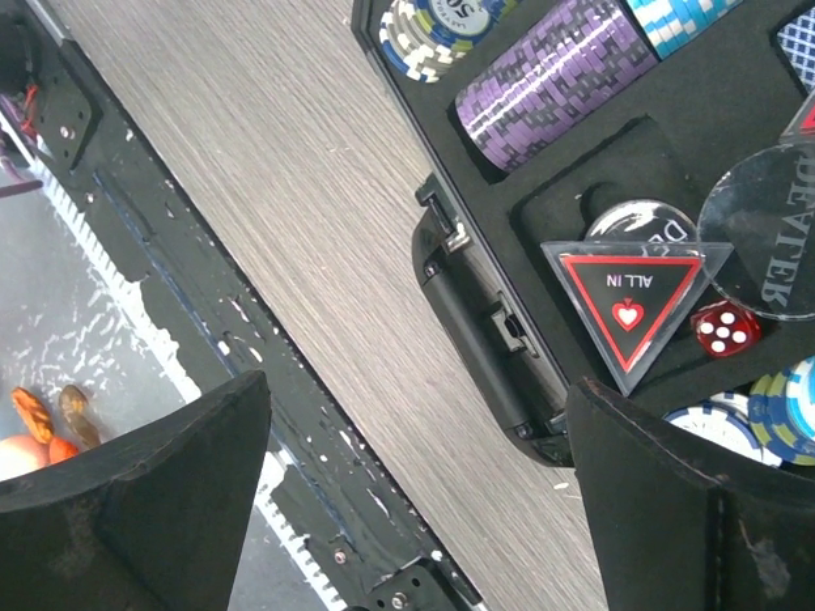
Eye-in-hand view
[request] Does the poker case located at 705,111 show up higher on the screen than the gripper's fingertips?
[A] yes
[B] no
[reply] [A] yes
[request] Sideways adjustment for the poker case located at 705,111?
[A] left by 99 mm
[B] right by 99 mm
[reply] [B] right by 99 mm
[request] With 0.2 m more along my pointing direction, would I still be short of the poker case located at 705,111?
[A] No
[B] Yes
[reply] [A] No
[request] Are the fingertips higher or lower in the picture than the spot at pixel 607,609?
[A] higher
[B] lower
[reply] [A] higher
